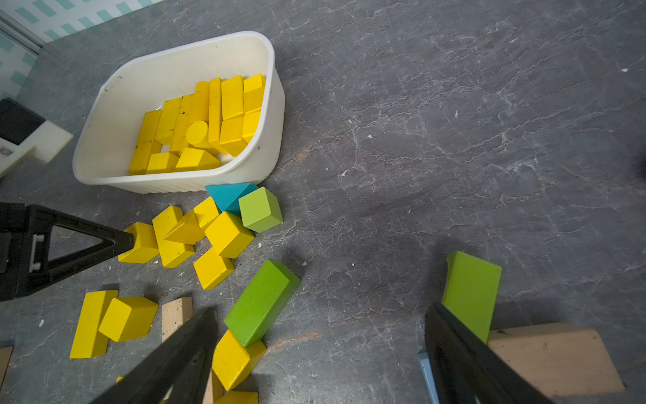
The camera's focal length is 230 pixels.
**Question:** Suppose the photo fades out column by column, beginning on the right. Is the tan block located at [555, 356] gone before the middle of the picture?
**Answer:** yes

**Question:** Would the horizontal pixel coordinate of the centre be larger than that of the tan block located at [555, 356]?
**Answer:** no

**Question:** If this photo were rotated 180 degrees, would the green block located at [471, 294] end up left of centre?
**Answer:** yes

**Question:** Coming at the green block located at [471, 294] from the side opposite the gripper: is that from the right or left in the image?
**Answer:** right

